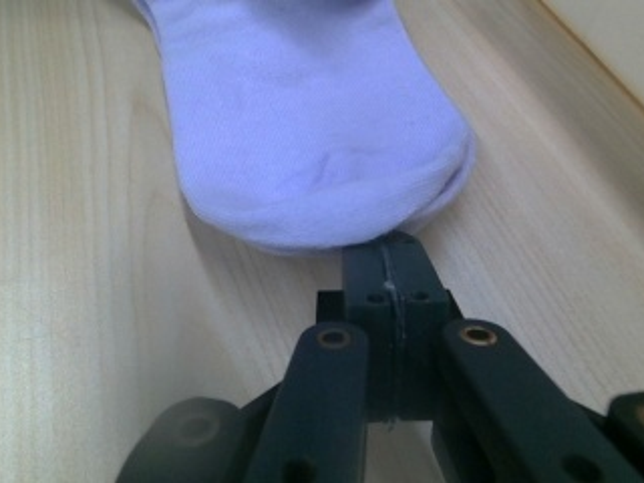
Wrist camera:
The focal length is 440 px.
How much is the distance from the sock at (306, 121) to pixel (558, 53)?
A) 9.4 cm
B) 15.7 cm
A) 9.4 cm
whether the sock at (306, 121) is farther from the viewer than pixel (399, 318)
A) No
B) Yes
B) Yes
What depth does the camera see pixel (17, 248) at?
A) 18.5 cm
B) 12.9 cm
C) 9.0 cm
B) 12.9 cm
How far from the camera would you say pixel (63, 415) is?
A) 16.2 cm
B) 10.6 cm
B) 10.6 cm
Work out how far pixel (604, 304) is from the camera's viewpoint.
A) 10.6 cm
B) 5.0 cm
A) 10.6 cm
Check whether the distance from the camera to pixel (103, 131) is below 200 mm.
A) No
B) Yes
B) Yes
